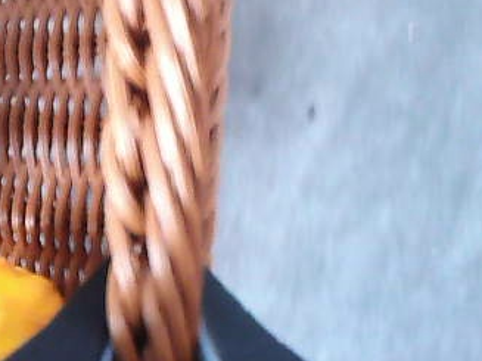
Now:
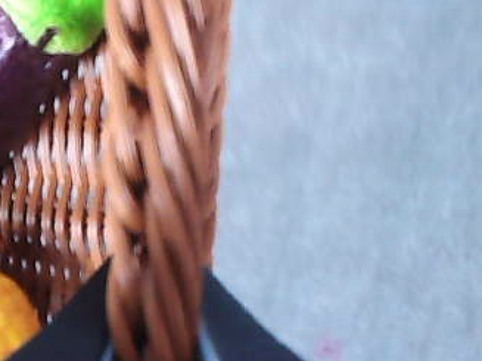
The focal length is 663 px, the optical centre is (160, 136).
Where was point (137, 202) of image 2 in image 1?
moved
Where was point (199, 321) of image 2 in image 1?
on the gripper
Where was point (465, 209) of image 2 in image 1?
out of view
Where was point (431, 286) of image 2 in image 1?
out of view
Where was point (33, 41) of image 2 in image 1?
moved
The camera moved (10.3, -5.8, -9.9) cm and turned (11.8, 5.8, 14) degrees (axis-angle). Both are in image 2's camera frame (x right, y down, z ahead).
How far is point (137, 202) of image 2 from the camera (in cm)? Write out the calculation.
Match in image 1: it moved, so can't triangulate
Estimated depth ≈ 9.7 cm
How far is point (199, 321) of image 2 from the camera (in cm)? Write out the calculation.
Match in image 1: it moves with the camera, so can't triangulate
Estimated depth ≈ 9.7 cm
